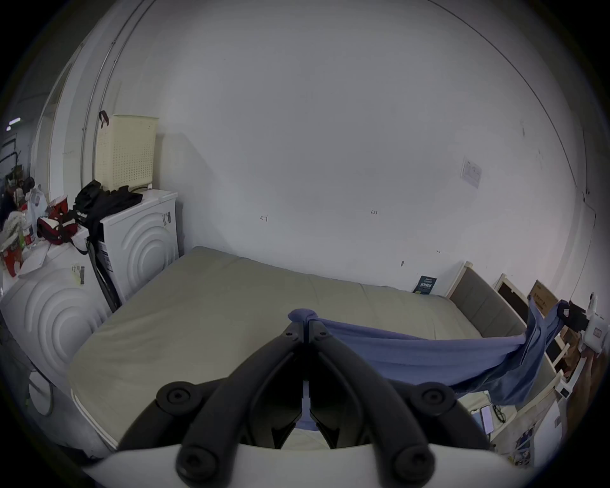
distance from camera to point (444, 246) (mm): 1073
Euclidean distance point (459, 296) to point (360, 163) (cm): 125
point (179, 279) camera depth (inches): 30
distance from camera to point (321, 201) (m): 1.03
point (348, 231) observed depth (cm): 108
